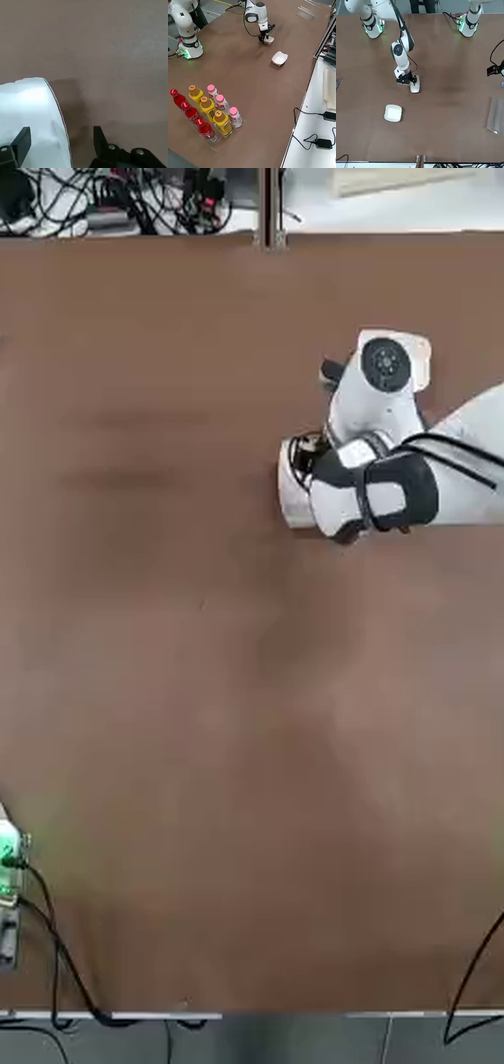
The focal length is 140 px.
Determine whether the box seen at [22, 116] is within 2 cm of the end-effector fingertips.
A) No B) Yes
A
